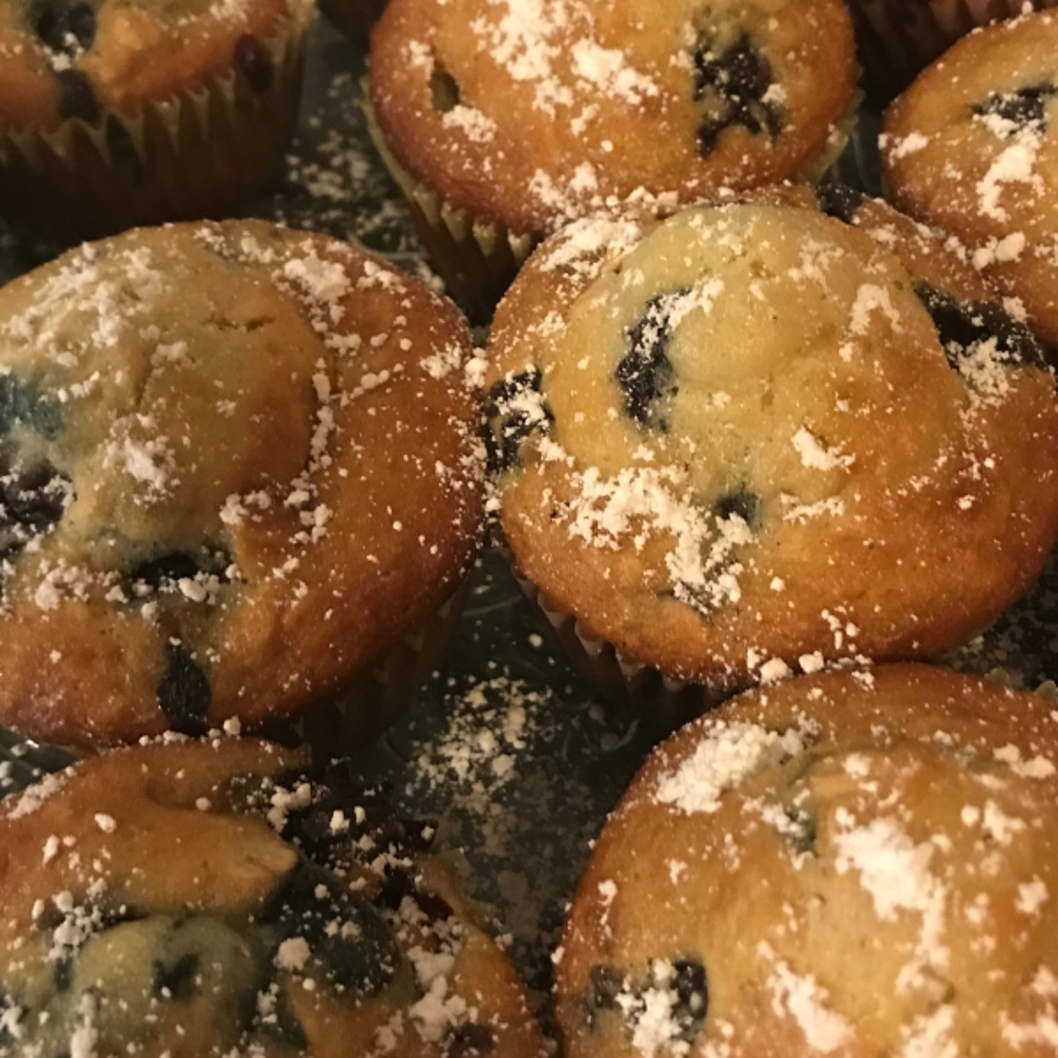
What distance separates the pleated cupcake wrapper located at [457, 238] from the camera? Close to 26.0 cm.
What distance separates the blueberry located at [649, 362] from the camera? Close to 21.6 cm.
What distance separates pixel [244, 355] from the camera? Close to 22.1 cm.
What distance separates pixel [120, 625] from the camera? Close to 21.6 cm.
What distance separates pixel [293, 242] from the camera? Close to 24.1 cm.
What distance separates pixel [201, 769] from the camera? Close to 20.9 cm.
